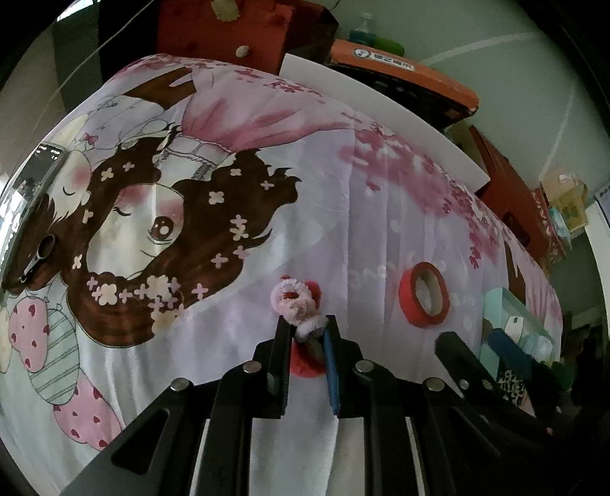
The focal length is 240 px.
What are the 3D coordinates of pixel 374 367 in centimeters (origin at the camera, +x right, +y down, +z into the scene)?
(2.4, 3.6, 7.3)

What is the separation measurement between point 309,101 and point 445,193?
225mm

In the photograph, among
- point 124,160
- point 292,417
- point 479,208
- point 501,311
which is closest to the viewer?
point 292,417

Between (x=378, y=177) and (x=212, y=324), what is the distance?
214 millimetres

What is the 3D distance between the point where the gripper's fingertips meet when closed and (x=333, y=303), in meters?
0.04

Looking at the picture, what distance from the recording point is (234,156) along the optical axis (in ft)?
0.60

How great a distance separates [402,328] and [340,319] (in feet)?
0.19

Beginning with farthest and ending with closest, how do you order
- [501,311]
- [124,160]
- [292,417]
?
1. [501,311]
2. [124,160]
3. [292,417]

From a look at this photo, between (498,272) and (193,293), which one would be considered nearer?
(193,293)

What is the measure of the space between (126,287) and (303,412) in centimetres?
14.1

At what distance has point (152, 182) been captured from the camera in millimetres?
151

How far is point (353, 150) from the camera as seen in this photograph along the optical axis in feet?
0.78

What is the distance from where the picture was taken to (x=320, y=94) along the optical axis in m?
0.28

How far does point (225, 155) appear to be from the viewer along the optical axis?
182mm

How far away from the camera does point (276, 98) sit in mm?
240

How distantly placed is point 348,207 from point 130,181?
19.1 centimetres

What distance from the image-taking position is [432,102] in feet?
0.88

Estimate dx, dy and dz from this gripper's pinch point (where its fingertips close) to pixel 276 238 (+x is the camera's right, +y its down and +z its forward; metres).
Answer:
(-0.019, -0.052, 0.037)

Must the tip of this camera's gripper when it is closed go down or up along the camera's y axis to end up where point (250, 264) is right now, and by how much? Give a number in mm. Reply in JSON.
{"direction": "up", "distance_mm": 33}

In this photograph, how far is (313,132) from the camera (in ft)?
0.76

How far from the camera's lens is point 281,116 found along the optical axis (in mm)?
227

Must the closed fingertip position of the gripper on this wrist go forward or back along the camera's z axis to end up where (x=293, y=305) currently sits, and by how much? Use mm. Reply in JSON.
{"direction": "back", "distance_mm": 27}

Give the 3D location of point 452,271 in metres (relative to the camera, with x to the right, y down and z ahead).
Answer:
(0.165, 0.009, 0.222)

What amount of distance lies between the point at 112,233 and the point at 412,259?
256 millimetres

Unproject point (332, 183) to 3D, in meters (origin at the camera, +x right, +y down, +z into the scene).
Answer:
(0.026, -0.073, 0.207)

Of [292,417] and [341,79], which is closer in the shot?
[292,417]

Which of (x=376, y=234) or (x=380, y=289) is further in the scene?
(x=376, y=234)
